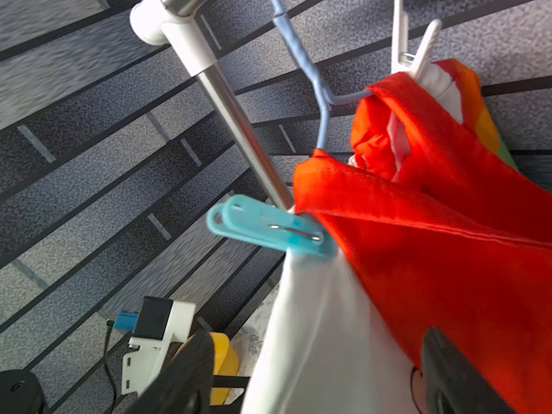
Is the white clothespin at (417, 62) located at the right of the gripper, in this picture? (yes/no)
yes
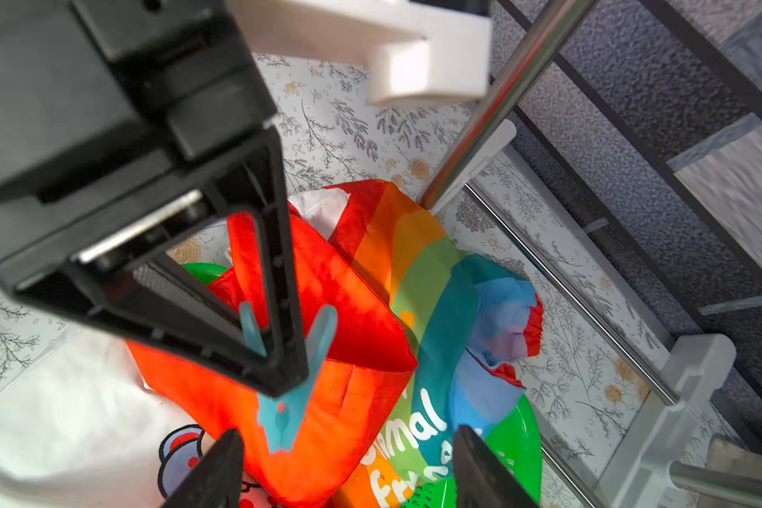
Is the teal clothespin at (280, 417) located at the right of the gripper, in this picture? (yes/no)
no
